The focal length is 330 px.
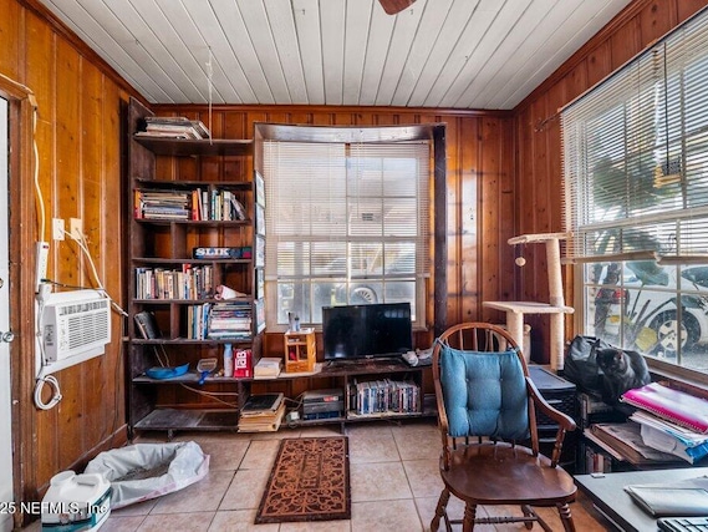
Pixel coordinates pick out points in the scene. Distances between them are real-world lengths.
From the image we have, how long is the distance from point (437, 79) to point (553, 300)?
1.84 metres

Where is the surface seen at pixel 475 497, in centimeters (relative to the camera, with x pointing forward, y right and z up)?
(124, 47, -89)

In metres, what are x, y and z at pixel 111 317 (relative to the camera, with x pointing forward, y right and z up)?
(2.38, -1.71, -0.36)

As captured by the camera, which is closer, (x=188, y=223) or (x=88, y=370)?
(x=88, y=370)

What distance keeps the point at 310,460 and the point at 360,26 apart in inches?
107

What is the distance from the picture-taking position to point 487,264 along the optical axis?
118 inches

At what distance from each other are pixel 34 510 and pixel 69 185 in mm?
1785

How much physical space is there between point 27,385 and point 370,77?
2.81 m

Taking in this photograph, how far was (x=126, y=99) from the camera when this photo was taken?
2.60 m

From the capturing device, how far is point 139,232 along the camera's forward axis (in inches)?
103

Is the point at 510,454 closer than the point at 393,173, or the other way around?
the point at 510,454

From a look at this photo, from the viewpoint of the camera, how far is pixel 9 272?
67.8 inches

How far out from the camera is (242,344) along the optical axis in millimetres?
2685

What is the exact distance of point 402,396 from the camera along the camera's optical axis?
262 centimetres

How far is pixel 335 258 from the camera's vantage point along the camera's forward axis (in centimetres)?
297

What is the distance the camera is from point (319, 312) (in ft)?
9.77

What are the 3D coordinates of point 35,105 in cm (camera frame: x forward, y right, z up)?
(181, -169, 85)

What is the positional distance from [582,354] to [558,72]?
2.00 metres

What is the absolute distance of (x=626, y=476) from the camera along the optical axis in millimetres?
999

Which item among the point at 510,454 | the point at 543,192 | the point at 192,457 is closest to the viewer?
the point at 510,454

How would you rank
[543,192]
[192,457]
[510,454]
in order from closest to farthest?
[510,454], [192,457], [543,192]

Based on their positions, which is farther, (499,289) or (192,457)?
(499,289)

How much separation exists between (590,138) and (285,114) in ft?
7.78
